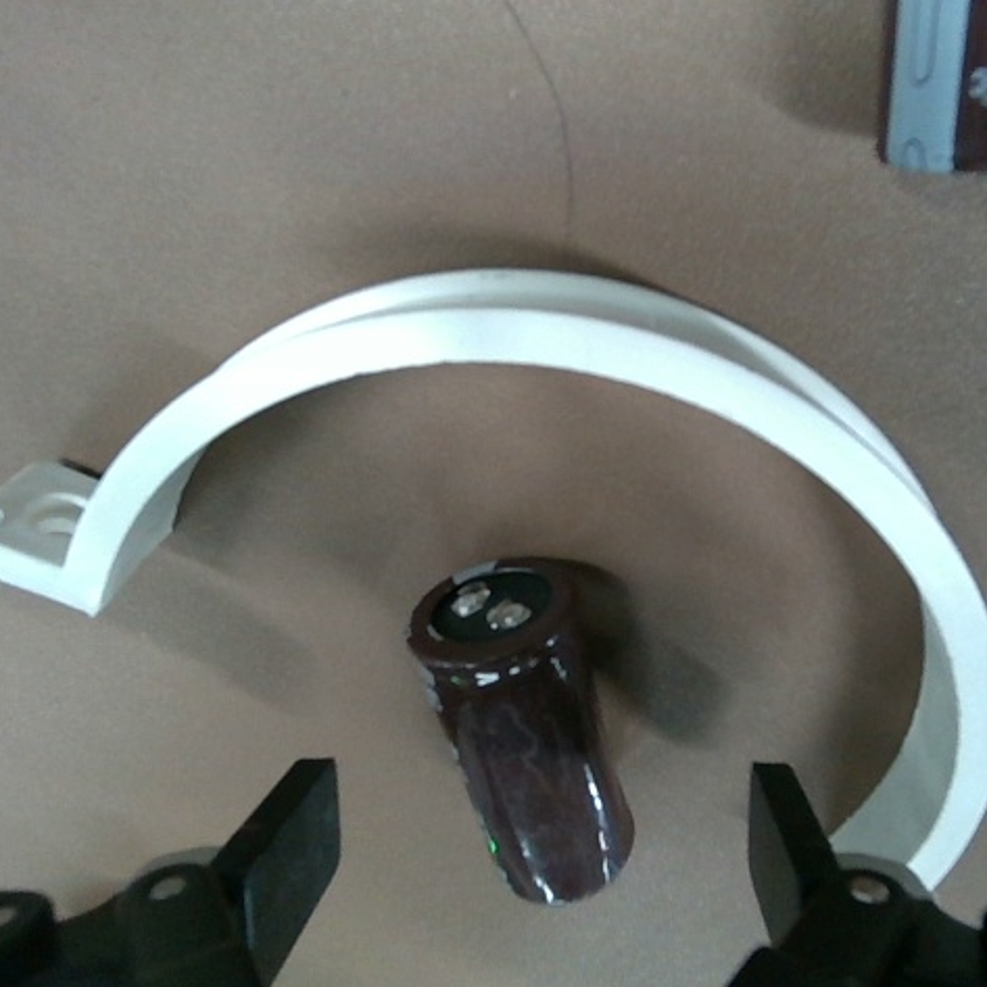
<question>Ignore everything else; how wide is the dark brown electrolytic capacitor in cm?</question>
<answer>approx. 2.6 cm</answer>
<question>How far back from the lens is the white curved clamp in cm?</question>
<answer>approx. 10.4 cm</answer>
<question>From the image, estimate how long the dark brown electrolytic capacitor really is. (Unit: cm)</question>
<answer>approx. 6.6 cm</answer>
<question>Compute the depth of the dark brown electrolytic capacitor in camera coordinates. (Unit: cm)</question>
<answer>approx. 13.8 cm</answer>
